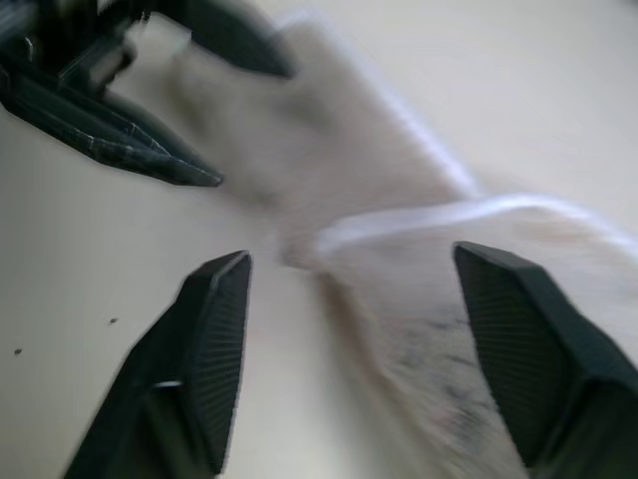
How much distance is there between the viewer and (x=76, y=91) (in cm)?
12.2

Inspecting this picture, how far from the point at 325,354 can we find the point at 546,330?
105 mm

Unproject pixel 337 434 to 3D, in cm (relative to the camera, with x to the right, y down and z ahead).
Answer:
(0.8, 7.1, 14.2)

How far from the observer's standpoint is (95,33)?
14.4cm

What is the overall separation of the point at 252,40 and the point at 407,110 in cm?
11.9

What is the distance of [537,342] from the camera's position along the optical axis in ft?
0.218

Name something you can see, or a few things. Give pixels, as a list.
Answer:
- towel (399,190)

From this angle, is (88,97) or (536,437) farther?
(88,97)

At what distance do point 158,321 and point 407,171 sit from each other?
174 millimetres

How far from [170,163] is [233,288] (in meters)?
0.062

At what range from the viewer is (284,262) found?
183mm

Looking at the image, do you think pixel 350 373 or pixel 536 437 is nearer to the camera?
pixel 536 437

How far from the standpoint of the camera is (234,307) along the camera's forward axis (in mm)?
84

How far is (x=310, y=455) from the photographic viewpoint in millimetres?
135

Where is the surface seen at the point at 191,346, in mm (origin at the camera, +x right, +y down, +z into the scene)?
(-20, 17, 63)

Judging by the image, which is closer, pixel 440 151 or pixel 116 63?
pixel 116 63

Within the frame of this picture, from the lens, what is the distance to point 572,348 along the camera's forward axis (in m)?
0.061

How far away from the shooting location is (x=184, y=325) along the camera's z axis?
67 millimetres
